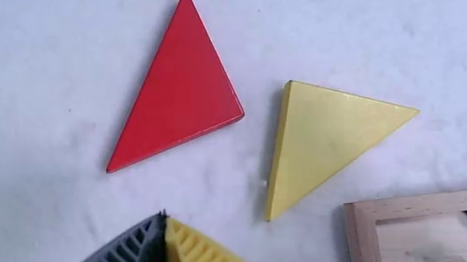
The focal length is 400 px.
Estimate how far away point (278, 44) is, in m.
0.20
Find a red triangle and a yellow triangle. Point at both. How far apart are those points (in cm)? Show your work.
Red triangle: at (181, 87), depth: about 17.8 cm
Yellow triangle: at (317, 134), depth: about 18.2 cm
Gap across the image: about 6.5 cm
Depth gap = 18.2 - 17.8 = 0.4 cm
Straight-line distance = sqrt(gap across the image^2 + depth gap^2) = sqrt(6.5^2 + 0.4^2) = 6.5 cm
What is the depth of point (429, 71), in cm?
20.5
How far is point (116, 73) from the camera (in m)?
0.18
